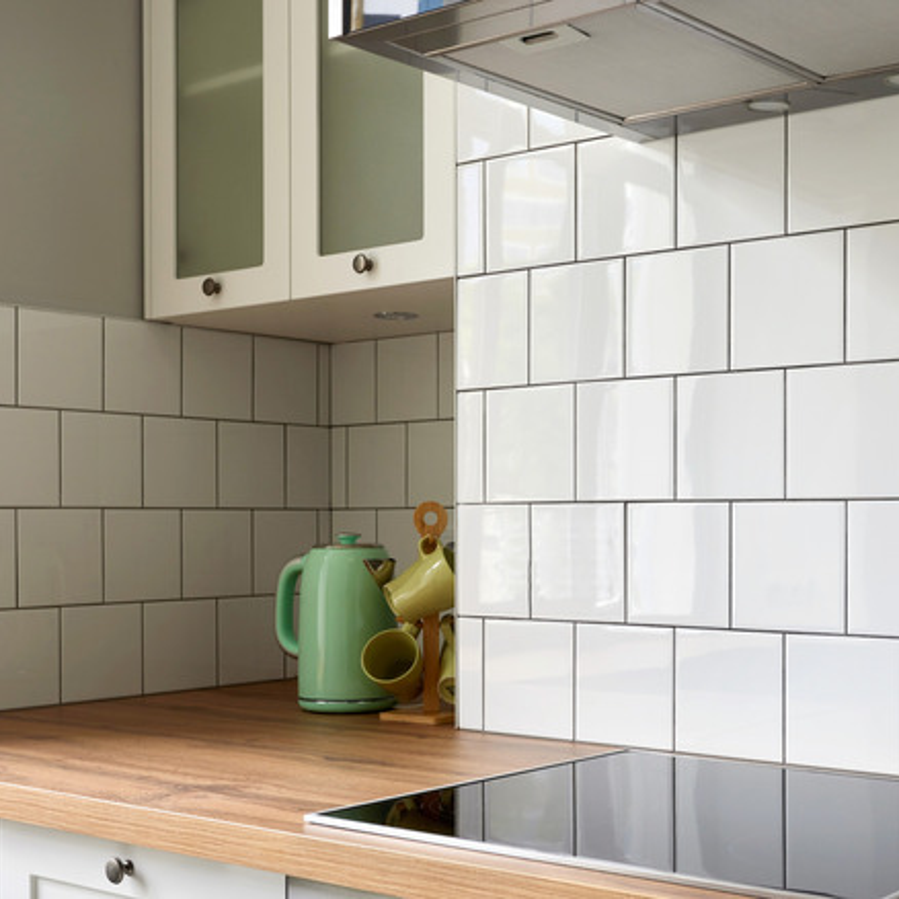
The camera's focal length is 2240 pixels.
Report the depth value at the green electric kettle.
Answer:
2.88 meters
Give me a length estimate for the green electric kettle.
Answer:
0.23 meters
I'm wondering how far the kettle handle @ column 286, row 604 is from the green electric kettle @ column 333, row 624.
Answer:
0.16 meters
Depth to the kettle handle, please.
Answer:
3.01 meters
